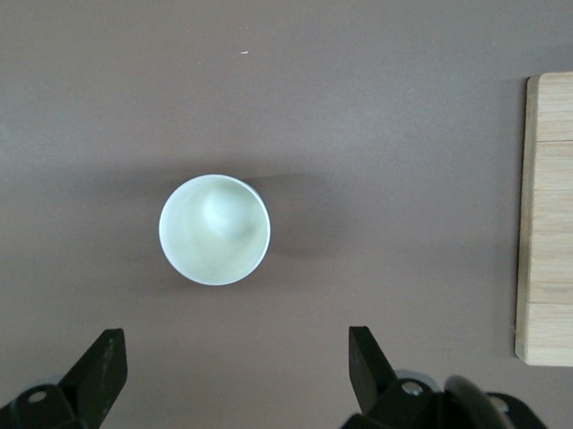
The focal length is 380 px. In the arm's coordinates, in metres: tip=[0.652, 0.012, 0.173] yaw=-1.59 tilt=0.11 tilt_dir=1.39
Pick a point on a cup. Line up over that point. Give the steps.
Cup: at (214, 222)
Spot straight below the gripper: (259, 270)
Offset right in the image ~ -0.046 m
Offset up in the image ~ 0.019 m
Image right, in the arm's axes = (cos(yaw), sin(yaw)) = (cos(-1.59), sin(-1.59)) = (-0.019, -1.000)
Image up, in the arm's axes = (-sin(yaw), cos(yaw)) = (1.000, -0.019)
Move = offset right * image right + offset up * image up = -0.046 * (-0.019, -1.000) + 0.019 * (1.000, -0.019) = (0.020, 0.046) m
Goal = tip + move = (0.652, 0.012) + (0.020, 0.046) = (0.672, 0.058) m
Length of the move = sqrt(0.020**2 + 0.046**2) = 0.050 m
Lined up before moving (within 0.02 m)? 0.050 >= 0.02, so no
